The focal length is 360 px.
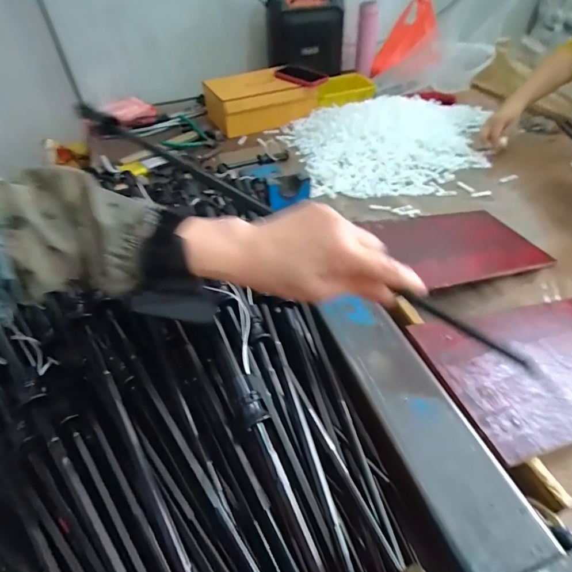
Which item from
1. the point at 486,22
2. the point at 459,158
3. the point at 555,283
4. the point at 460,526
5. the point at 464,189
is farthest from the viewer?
the point at 486,22

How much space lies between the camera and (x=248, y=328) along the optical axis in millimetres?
362

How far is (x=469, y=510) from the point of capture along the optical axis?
298 millimetres

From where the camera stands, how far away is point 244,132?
1.007 m

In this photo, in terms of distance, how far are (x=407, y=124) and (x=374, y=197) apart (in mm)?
281

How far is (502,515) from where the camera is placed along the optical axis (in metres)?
0.293

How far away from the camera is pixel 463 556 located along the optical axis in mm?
281

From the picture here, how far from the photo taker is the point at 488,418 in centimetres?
36.2

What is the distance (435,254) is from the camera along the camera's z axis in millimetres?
587

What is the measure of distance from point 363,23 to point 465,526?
4.085ft

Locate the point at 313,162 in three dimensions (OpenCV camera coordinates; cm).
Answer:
(6.7, -29.5, 86.6)

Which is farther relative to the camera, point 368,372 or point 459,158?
point 459,158

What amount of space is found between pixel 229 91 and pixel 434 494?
106.2 cm

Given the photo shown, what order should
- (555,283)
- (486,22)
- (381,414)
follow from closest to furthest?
(381,414), (555,283), (486,22)

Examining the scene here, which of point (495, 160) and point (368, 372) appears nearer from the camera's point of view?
point (368, 372)

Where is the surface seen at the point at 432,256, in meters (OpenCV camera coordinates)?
(0.236, -0.048, 0.584)

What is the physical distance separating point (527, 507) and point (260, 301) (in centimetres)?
30.4

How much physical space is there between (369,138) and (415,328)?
0.588m

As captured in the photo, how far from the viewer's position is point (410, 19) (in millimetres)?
1121

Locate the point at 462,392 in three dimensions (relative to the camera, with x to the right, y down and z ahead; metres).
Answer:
(0.185, 0.112, 0.380)

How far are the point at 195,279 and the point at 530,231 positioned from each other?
74.1cm

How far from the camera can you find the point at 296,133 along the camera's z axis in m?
0.977

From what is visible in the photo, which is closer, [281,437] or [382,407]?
[281,437]
